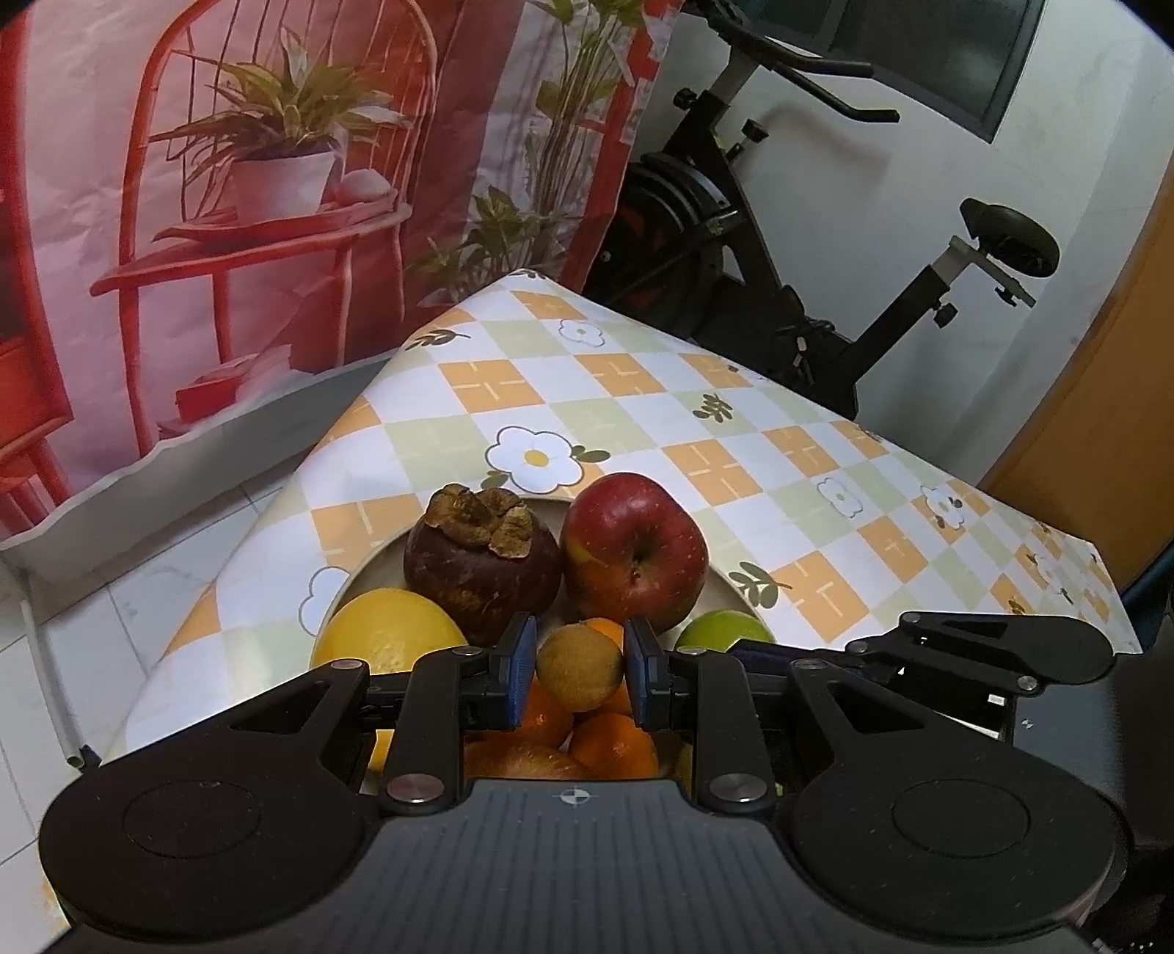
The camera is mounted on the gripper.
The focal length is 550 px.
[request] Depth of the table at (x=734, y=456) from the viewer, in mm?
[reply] 370 millimetres, roughly.
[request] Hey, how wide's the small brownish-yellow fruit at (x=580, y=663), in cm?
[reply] That'd be about 2.4 centimetres.
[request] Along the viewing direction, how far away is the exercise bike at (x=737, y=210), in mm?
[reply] About 967 millimetres.
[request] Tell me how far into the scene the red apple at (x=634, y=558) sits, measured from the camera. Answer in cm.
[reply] It's about 20.5 centimetres away.
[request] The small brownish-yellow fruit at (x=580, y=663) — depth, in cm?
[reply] Roughly 13.9 centimetres.
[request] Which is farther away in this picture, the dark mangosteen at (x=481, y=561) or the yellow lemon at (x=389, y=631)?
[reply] The dark mangosteen lies farther out.
